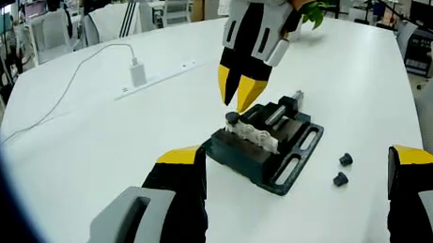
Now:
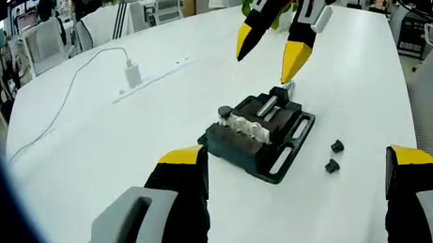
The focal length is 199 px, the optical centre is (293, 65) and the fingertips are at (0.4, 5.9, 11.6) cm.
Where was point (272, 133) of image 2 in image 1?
[281, 143]
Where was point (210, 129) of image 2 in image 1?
[216, 135]
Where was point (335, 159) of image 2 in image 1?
[344, 173]
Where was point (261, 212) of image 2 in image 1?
[266, 222]
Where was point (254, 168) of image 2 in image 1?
[259, 178]
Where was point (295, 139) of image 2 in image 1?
[303, 150]
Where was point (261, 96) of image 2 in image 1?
[269, 105]
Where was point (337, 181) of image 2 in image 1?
[344, 193]
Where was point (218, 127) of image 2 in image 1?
[224, 133]
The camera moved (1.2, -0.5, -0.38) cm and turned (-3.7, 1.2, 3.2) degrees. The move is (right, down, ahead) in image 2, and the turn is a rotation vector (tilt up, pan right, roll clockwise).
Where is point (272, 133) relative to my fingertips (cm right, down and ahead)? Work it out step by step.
In image 1: (281, 143)
Lens distortion: small
With the camera's turn undone = (281, 143) rotated by (3.7, -1.2, -3.2) degrees = (281, 129)
Disparity in x = 281 − 272 = 9 px, too small to triangulate
Depth ≈ 25.0 cm
Right of the camera ≈ -2.7 cm
Down from the camera ≈ 9.0 cm
Offset = (right, down, depth) − fingertips = (-2.7, 9.0, 25.0) − (0.4, 5.9, 11.6) = (-3.1, 3.1, 13.4) cm
Is that point where the fingertips would close? no
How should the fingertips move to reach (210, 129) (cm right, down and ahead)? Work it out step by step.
In image 1: (216, 135)
Lens distortion: too large to triangulate
Depth ≈ 23.8 cm
Right of the camera ≈ -11.0 cm
Down from the camera ≈ 8.6 cm
Offset = (right, down, depth) − fingertips = (-11.0, 8.6, 23.8) − (0.4, 5.9, 11.6) = (-11.4, 2.7, 12.2) cm
Is that point where the fingertips would close? no
